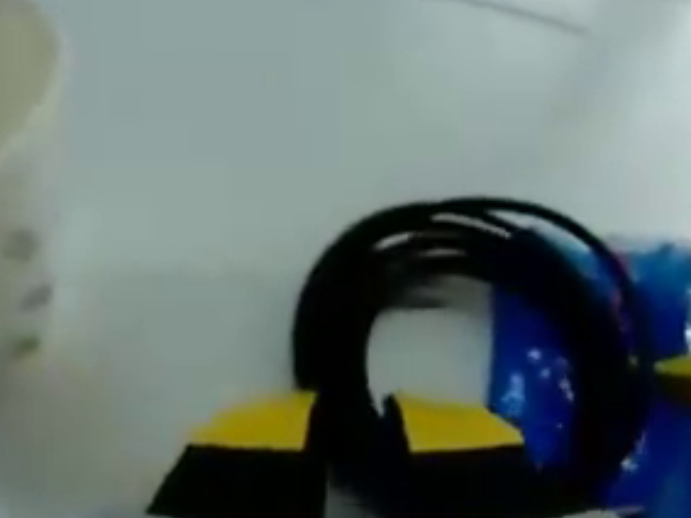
real distance pixel column 499, row 406 to the white table at column 355, row 42:
191 mm.
depth of pixel column 499, row 406:
145 mm.
the white table at column 355, row 42 z distance from camera:
250 mm.
range to pixel column 238, row 277:
153 mm.
